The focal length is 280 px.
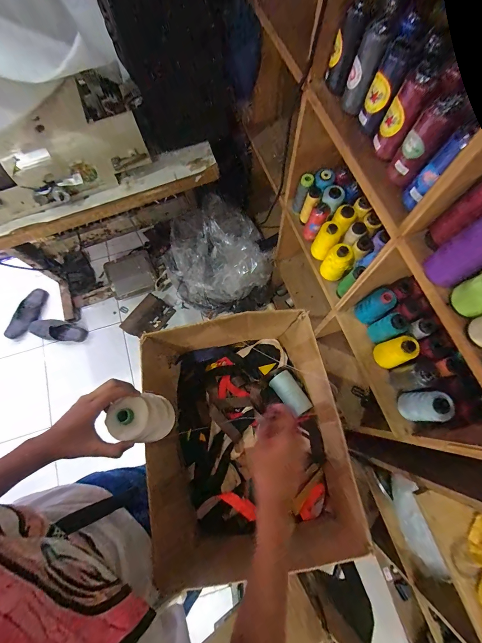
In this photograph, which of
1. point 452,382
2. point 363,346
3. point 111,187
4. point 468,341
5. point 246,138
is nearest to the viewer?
point 468,341

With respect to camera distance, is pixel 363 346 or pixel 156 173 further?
pixel 156 173

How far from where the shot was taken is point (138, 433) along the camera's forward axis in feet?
1.359

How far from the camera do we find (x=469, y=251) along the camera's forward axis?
32.1 centimetres

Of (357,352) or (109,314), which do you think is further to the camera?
(109,314)

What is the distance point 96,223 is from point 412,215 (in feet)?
4.506

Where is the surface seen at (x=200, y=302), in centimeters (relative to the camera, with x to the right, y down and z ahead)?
(-19.6, -9.2, 134.2)

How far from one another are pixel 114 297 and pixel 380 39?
4.604 feet

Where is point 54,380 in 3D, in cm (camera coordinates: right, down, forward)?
(-98.2, 31.0, 147.0)

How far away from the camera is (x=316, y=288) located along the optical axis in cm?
107.6

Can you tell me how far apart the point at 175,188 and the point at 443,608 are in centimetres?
135.8

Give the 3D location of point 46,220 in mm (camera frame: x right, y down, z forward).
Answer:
(-558, -288, 798)

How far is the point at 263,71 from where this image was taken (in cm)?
77.6

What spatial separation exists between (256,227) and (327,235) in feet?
1.643

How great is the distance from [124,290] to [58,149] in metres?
0.830

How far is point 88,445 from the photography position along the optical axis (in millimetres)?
398

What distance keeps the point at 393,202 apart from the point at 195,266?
811 mm

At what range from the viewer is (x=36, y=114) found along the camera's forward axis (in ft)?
2.158

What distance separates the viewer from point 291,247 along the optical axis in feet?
3.522

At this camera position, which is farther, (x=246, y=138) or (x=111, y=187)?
(x=246, y=138)

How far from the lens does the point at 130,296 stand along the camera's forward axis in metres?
1.473

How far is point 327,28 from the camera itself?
422mm

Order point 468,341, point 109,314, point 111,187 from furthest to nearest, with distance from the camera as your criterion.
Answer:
point 109,314, point 111,187, point 468,341
